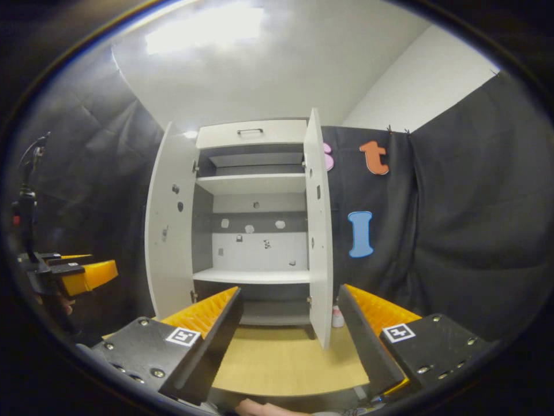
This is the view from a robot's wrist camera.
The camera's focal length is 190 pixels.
Q1. Compute the depth of the cabinet at (252, 182) in camera coordinates. Roughly is fine.
A1. 0.78 m

Q2. Is the separation between the spot at pixel (408, 144) and the camera under 2 m? (yes/no)
A2. yes

Q3. Could you work out the distance between the spot at pixel (244, 170) and the cabinet at (252, 182)? Roughly is fine.
A3. 0.23 m

Q4. What's the depth of the spot at pixel (348, 168) in this frame? Roughly is fine.
A4. 1.06 m

Q5. What depth would a depth sensor at the camera report for the spot at pixel (311, 346)? Roughly is fine.
A5. 0.49 m

Q6. What is the distance between the spot at pixel (337, 245) and the spot at pixel (348, 168), measured point to point? Roughly is fine.
A6. 0.53 m

